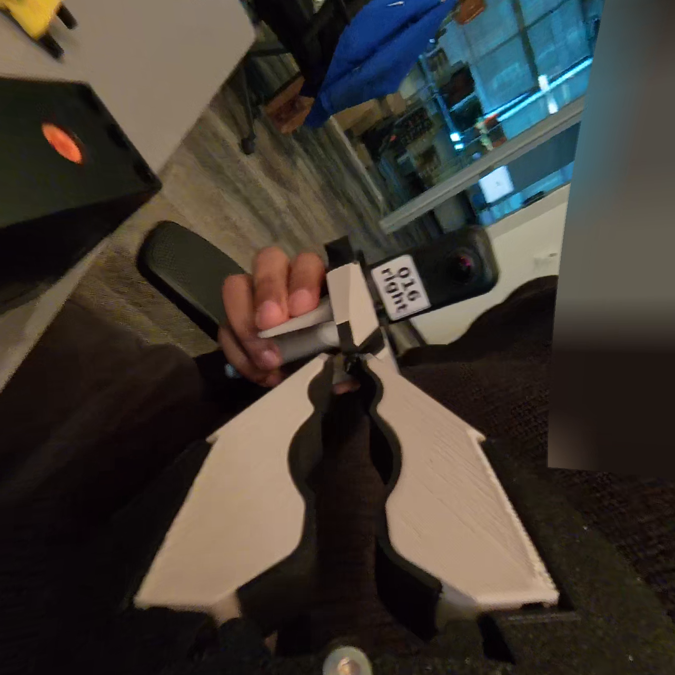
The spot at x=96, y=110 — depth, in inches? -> 4.0 in
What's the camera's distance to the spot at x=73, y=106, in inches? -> 3.8 in
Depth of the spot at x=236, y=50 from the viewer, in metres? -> 0.368 m
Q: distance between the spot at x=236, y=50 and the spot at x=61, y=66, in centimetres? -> 21.5 cm
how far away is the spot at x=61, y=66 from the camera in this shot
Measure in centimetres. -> 18.7 cm
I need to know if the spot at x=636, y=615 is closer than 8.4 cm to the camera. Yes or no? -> yes
